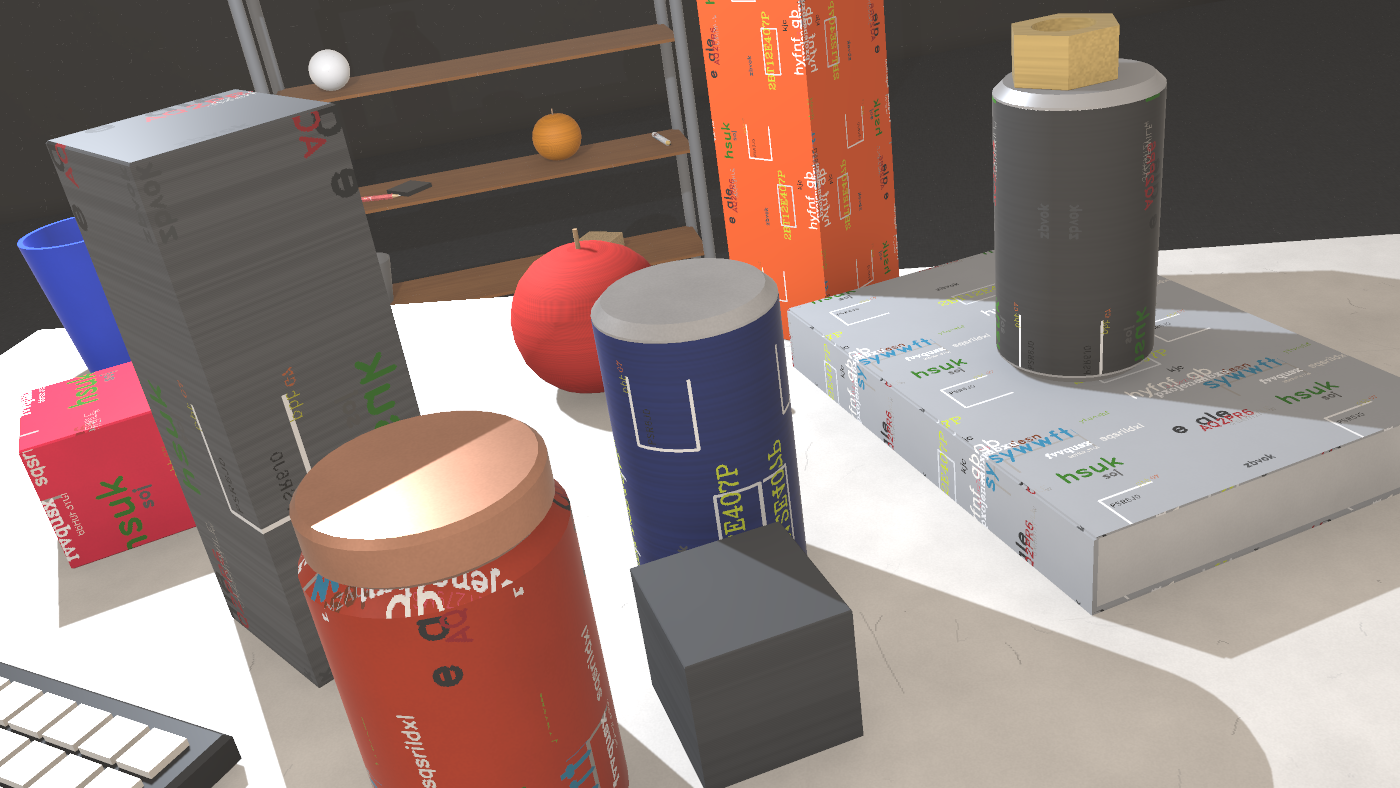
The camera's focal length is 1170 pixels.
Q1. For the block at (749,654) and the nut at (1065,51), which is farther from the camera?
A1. Measured from the camera, the farther of the block at (749,654) and the nut at (1065,51) is the nut.

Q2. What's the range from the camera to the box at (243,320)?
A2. The distance from the camera to the box at (243,320) comes out to 37.7 cm.

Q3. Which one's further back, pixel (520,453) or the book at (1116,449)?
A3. Comparing the book at (1116,449) and pixel (520,453), the more distant object is the book at (1116,449).

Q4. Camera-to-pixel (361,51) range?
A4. The depth of pixel (361,51) is 363.9 cm.

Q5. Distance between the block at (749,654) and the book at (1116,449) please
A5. The block at (749,654) and the book at (1116,449) are 18.3 cm apart.

